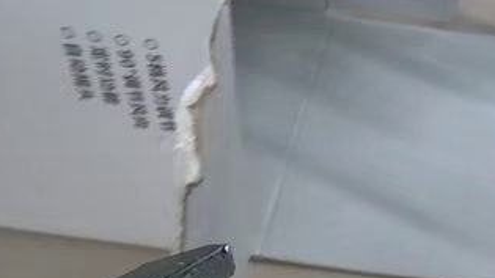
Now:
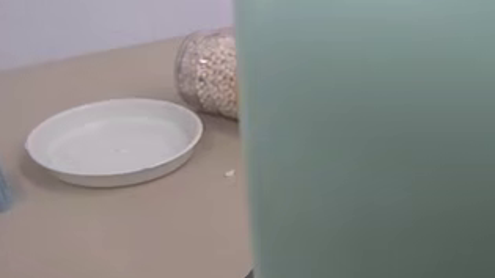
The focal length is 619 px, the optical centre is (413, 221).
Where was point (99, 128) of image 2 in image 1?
out of view
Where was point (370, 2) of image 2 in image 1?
out of view
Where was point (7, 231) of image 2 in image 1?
out of view
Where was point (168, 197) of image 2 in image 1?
out of view
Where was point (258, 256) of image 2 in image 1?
moved
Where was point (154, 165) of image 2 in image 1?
out of view
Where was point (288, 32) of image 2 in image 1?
out of view
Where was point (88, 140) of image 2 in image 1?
out of view
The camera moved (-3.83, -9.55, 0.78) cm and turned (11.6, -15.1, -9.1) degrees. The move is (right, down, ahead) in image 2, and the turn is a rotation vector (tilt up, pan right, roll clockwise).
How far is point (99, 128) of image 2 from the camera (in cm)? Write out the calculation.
Match in image 1: out of view, so can't triangulate
Depth ≈ 43.5 cm
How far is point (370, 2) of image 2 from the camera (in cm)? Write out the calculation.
Match in image 1: out of view, so can't triangulate
Depth ≈ 5.6 cm
